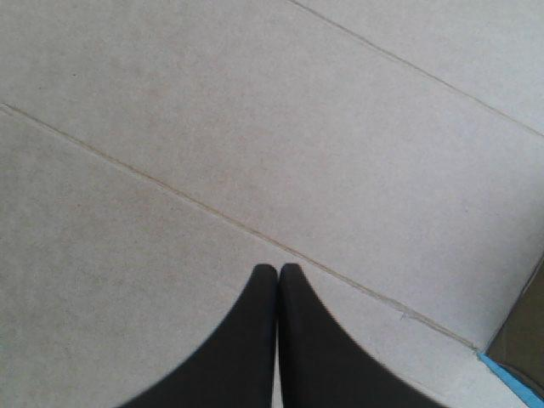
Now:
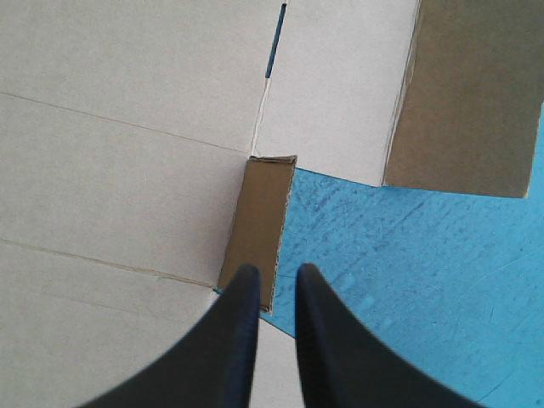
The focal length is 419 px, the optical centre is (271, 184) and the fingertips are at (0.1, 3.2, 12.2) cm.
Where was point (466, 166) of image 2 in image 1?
out of view
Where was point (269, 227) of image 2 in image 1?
out of view
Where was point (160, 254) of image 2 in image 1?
[414, 283]
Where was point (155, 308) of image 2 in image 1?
[387, 355]
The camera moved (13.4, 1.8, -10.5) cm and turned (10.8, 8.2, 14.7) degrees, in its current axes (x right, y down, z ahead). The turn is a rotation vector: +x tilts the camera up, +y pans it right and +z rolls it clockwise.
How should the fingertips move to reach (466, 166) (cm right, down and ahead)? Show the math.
Match in image 1: out of view, so can't triangulate
Depth ≈ 29.1 cm
Right of the camera ≈ 13.4 cm
Down from the camera ≈ -1.2 cm
Offset = (right, down, depth) - fingertips = (13.4, -1.2, 29.1) - (0.1, 3.2, 12.2) = (13.3, -4.4, 16.9) cm
Between the fingers? no
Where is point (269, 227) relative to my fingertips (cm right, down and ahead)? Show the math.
Match in image 1: out of view, so can't triangulate
Depth ≈ 24.3 cm
Right of the camera = (x - centre x) · depth / focal length = (269 - 271) · 24.3 / 419 = -0.1 cm
Down from the camera = (y - centre y) · depth / focal length = (227 - 184) · 24.3 / 419 = 2.5 cm
Offset = (right, down, depth) - fingertips = (-0.1, 2.5, 24.3) - (0.1, 3.2, 12.2) = (-0.2, -0.7, 12.1) cm
Between the fingers? no
